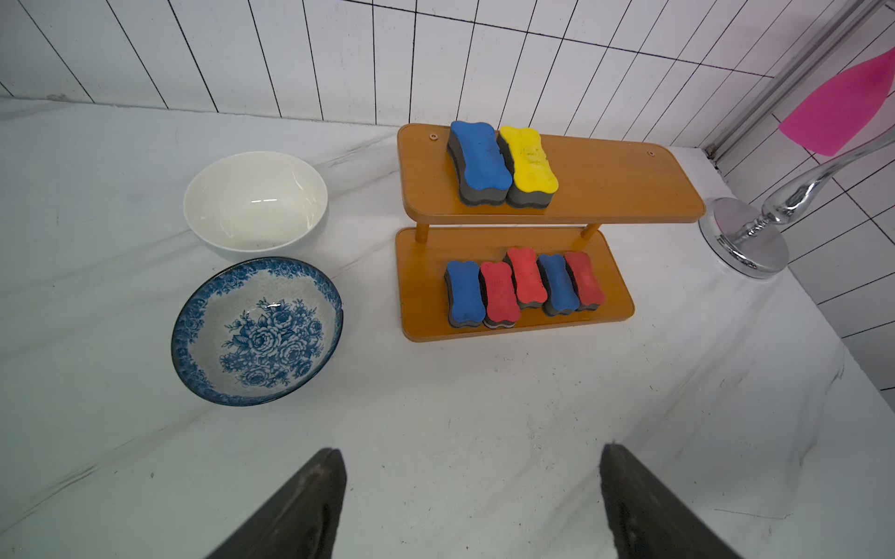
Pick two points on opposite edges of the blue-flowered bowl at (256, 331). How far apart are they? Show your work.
Physical span ≈ 11.1 cm
Opposite edges: (227, 268), (286, 394)
Span in pixels = √((286 − 227)² + (394 − 268)²) = 139 px
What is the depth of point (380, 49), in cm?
42.0
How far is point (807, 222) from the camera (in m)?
0.560
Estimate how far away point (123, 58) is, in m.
0.374
